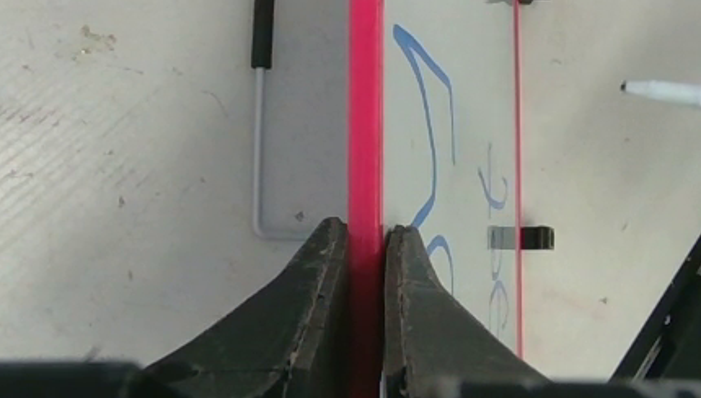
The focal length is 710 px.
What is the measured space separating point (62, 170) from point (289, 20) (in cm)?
13.2

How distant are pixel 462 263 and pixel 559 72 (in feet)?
0.822

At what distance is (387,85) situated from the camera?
139 mm

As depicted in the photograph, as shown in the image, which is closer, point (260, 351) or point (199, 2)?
point (260, 351)

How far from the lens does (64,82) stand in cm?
32.0

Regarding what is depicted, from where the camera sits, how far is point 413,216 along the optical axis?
0.161 meters

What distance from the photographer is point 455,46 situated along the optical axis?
0.733 feet

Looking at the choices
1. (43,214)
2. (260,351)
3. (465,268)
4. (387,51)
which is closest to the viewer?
(260,351)

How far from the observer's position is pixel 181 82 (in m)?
0.340

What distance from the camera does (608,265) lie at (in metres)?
0.449

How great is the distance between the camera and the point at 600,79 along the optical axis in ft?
1.477

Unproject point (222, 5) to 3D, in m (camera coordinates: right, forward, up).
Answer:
(-0.063, 0.349, 0.096)

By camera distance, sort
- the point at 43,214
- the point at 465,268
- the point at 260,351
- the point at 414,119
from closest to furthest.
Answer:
the point at 260,351
the point at 414,119
the point at 465,268
the point at 43,214

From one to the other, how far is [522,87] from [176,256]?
0.226m

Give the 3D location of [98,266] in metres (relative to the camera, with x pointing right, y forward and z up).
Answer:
(-0.112, 0.324, -0.030)

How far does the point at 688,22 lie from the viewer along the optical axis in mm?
486

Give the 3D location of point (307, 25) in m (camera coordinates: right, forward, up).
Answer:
(-0.022, 0.366, 0.091)

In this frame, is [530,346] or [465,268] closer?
[465,268]

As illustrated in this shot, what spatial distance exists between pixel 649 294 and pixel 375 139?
0.392m

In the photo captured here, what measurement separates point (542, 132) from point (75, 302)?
276 mm

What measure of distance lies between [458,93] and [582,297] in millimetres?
259

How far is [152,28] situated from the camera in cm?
33.5

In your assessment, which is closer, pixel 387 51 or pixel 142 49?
pixel 387 51
